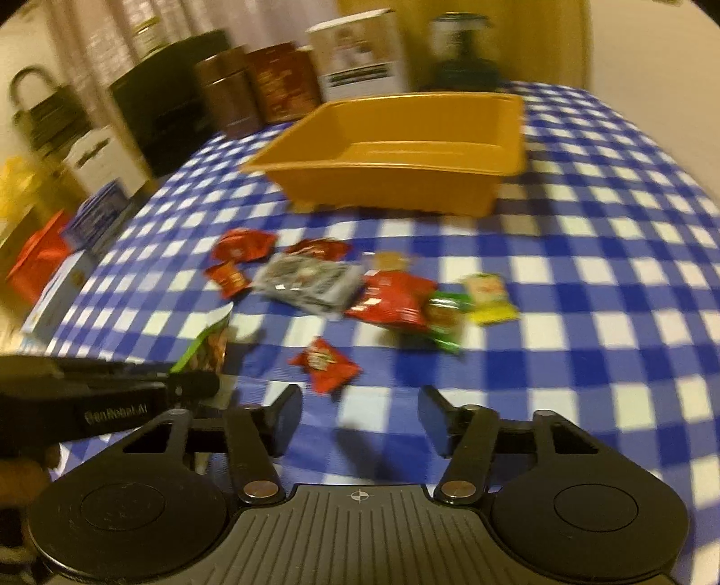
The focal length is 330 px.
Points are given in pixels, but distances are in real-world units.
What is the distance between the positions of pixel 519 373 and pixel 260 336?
0.609ft

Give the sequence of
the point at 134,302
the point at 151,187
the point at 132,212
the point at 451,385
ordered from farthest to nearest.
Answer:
the point at 151,187, the point at 132,212, the point at 134,302, the point at 451,385

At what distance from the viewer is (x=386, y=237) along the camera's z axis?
290 millimetres

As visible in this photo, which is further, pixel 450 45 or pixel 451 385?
pixel 450 45

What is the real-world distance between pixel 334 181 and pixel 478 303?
0.181 metres

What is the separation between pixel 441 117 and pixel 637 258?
29.0cm

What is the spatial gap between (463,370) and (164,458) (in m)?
0.170

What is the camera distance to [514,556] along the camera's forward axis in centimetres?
3.8

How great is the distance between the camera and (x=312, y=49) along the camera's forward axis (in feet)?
1.446

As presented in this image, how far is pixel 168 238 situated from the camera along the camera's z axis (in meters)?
0.397

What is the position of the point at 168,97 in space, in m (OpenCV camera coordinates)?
(-0.537, -0.603, 0.693)

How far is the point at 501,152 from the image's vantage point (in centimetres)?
34.9

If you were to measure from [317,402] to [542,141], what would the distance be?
41.6cm

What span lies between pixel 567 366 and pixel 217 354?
0.232 meters

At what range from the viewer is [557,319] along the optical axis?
0.199 meters

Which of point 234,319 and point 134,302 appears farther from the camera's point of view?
point 134,302

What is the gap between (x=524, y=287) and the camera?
221 millimetres

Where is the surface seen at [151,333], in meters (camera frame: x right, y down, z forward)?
(-0.201, 0.021, 0.282)

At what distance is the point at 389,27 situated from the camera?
1.319 ft

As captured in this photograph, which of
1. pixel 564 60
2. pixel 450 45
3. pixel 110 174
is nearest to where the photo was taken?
pixel 450 45

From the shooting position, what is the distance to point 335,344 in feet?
0.749

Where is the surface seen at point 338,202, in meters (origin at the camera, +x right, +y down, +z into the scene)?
(-0.022, -0.114, 0.339)

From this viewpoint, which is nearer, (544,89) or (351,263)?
(351,263)
